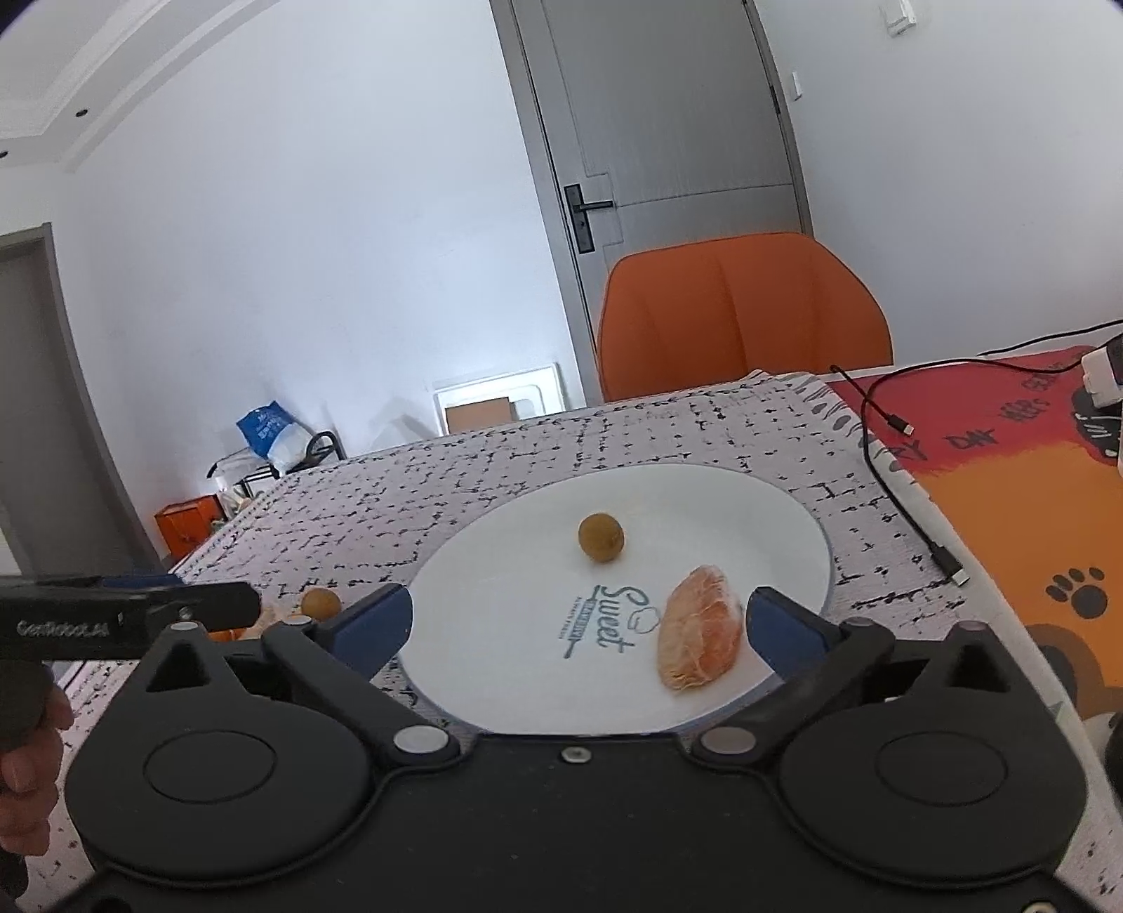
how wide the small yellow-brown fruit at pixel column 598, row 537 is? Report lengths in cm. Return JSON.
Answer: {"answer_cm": 2.8}
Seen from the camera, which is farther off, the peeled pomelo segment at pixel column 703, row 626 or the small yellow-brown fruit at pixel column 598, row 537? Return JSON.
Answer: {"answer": "small yellow-brown fruit"}
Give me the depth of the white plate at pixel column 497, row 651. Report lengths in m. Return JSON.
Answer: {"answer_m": 0.243}
